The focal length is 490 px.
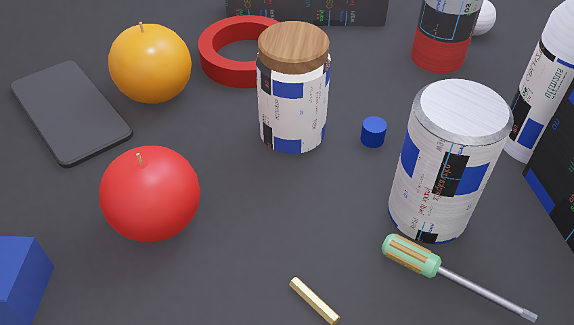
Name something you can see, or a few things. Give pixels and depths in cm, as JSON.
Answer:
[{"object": "cap", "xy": [373, 132], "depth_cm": 45.9}, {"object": "can", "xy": [447, 158], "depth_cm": 32.6}, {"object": "phone", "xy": [70, 113], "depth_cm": 49.4}]

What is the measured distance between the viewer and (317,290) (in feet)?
1.228

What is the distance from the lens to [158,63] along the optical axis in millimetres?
465

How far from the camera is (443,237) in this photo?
0.390 m

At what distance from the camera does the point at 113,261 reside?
0.391 meters

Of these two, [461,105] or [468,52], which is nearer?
[461,105]

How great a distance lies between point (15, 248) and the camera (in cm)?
34.8

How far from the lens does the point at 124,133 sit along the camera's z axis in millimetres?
475

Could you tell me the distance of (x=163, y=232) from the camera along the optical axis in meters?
0.370

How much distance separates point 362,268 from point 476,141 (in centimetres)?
13.6

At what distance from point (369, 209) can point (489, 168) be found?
116 mm

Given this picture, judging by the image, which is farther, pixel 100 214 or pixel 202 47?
pixel 202 47

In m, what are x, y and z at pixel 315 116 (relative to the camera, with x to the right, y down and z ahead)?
(0.025, -0.041, 0.434)

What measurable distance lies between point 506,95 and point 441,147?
25.3 cm

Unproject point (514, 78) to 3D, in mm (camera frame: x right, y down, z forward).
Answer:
(251, -92, 545)

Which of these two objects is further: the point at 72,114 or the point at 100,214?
the point at 72,114

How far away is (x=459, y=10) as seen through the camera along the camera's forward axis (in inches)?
19.45

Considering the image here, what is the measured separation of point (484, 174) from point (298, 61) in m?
0.161
